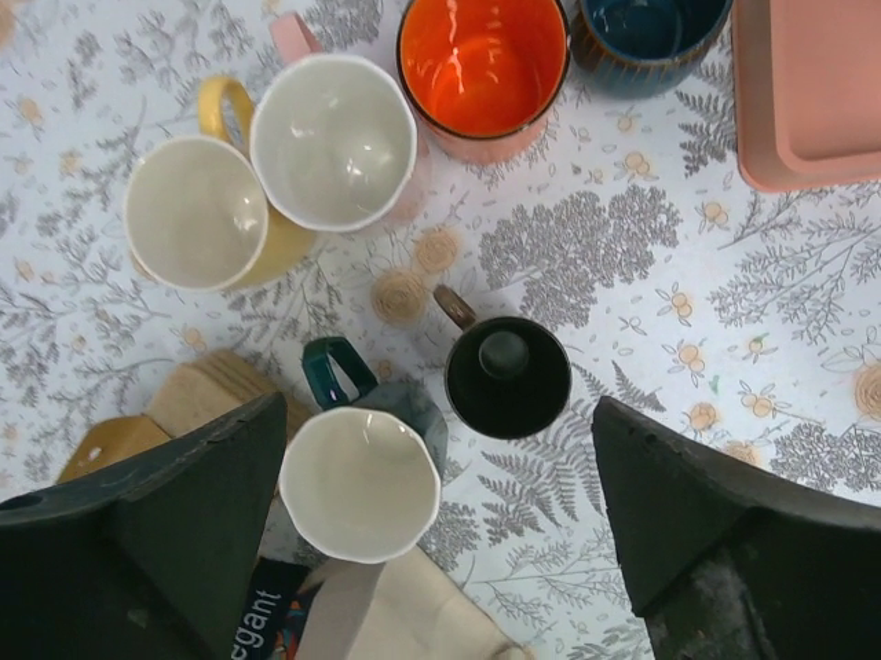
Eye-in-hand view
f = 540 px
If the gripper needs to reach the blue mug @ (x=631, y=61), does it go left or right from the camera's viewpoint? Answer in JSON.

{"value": "right"}

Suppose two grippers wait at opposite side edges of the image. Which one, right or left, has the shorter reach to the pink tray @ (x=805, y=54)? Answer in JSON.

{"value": "right"}

